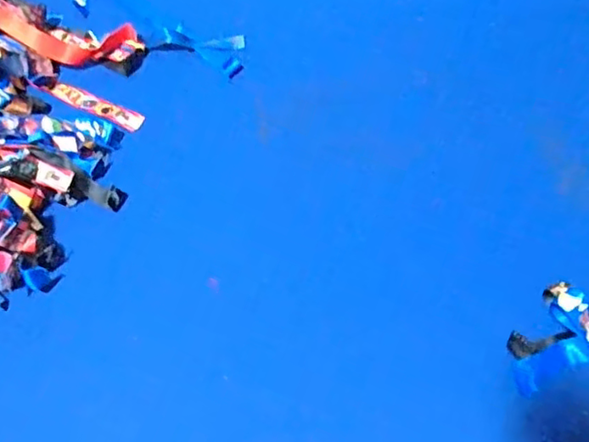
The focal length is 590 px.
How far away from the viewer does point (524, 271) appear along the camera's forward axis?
581 mm

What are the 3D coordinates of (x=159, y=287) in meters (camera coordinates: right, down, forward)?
(-0.126, 0.062, 0.543)

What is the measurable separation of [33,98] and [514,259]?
508mm

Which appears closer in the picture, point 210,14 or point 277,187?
point 277,187

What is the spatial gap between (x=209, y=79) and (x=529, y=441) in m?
0.444

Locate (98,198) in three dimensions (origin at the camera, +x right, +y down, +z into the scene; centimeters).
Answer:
(-17.8, -2.1, 52.7)

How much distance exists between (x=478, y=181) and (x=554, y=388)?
0.236 metres

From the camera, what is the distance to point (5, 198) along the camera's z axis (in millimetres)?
469

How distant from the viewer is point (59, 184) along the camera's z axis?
1.684 feet

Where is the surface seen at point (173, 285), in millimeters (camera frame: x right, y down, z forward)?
(-114, 61, 549)

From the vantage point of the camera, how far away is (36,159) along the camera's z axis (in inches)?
20.32

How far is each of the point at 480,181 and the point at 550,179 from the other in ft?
0.225

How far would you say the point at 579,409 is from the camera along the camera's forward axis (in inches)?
17.38

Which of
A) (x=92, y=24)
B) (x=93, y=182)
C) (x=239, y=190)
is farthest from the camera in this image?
(x=92, y=24)

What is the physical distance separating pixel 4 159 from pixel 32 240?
9.0cm

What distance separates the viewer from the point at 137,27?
65.8 centimetres

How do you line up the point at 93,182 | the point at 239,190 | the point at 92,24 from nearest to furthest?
the point at 93,182, the point at 239,190, the point at 92,24

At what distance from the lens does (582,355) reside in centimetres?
44.6

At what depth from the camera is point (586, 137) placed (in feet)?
2.082

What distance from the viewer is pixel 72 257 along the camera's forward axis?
1.630ft

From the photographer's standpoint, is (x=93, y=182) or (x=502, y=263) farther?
(x=502, y=263)

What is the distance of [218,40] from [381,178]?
9.30 inches

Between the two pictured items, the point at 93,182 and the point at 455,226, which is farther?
the point at 455,226
